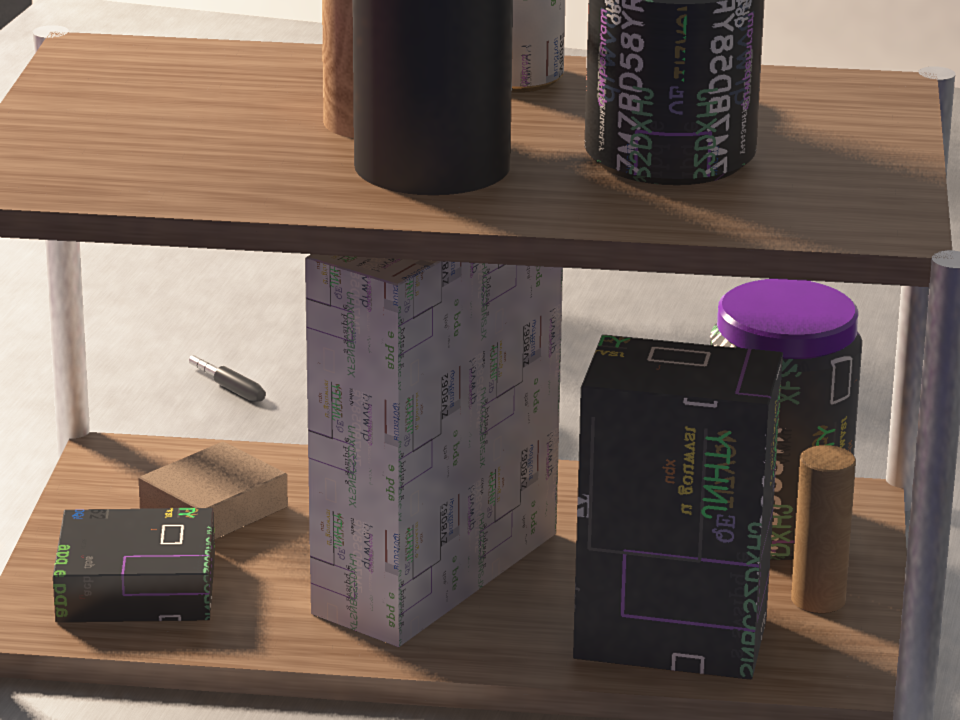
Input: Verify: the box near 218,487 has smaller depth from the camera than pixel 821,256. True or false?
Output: false
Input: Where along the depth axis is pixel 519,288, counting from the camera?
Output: It's 159 cm away.
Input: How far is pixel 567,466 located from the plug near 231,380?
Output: approx 24 cm
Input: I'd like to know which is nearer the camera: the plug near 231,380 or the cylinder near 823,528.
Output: Looks like the cylinder.
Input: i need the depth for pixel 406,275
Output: Pixel 406,275 sits about 150 cm away.
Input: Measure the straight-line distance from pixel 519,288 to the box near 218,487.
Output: I'd say 23 cm.
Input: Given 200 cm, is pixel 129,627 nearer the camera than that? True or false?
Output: true
